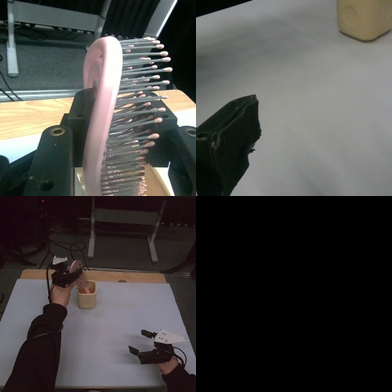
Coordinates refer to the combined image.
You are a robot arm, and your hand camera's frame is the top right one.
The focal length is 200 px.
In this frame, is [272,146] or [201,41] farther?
[201,41]

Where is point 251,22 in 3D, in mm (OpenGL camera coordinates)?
(-91, 167, -455)

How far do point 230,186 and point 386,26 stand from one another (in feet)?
1.110

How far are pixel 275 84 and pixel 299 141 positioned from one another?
10.3 centimetres

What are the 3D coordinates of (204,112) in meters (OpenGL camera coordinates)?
(-0.110, -0.018, -0.268)

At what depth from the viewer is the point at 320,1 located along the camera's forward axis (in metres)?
0.490

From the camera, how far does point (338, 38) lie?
34.7cm

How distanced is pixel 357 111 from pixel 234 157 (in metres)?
0.174

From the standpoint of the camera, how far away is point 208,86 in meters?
0.306

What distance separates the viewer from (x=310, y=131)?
0.215m

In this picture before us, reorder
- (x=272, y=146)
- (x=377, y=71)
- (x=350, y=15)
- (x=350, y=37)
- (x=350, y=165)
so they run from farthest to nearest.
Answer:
(x=350, y=37) → (x=350, y=15) → (x=377, y=71) → (x=272, y=146) → (x=350, y=165)

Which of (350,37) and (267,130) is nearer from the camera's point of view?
(267,130)

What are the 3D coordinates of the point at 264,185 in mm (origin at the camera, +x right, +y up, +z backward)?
(-25, -77, -183)

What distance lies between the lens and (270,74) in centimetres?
30.1

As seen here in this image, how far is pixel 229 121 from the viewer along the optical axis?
0.243 ft

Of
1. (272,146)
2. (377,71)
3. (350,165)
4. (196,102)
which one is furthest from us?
(196,102)

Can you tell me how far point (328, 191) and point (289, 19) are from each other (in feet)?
1.206

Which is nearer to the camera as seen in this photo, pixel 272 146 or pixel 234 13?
pixel 272 146

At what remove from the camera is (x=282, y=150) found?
0.205 m

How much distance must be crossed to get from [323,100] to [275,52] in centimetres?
14.7

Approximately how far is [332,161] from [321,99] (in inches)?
3.27

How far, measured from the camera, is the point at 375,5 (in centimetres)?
27.5

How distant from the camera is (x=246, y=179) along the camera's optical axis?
0.192 m
